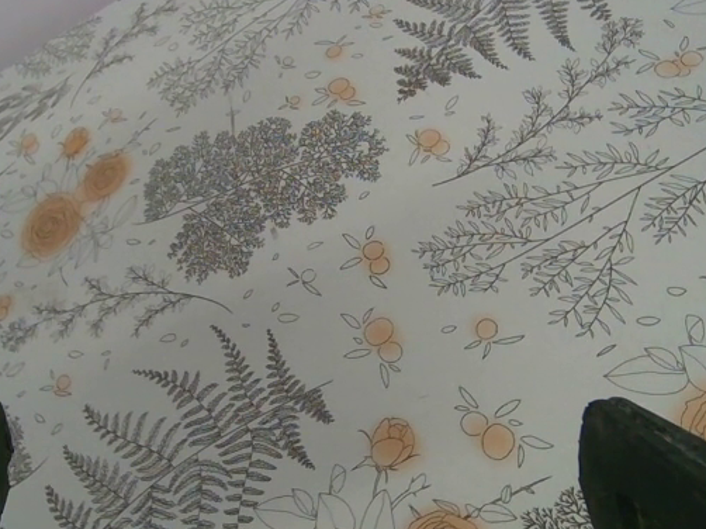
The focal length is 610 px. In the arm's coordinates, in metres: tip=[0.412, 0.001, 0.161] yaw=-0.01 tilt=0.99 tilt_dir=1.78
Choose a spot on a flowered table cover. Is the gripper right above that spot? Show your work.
Flowered table cover: pixel (424, 183)
Where the gripper would land: (426, 505)
Offset right in the image ≈ 0.015 m
Offset up in the image ≈ 0.132 m
Image right, in the arm's axes = (cos(yaw), sin(yaw)) = (cos(-0.01), sin(-0.01)) = (1.000, -0.010)
Image up, in the arm's axes = (-sin(yaw), cos(yaw)) = (0.010, 1.000)
Move = offset right × image right + offset up × image up = 0.015 × (1.000, -0.010) + 0.132 × (0.010, 1.000) = (0.016, 0.132) m
Goal = tip + move = (0.412, 0.001) + (0.016, 0.132) = (0.428, 0.133) m
Length of the move = √(0.016² + 0.132²) = 0.133 m
Lined up (within 0.02 m)? 0.133 ≥ 0.02, so no
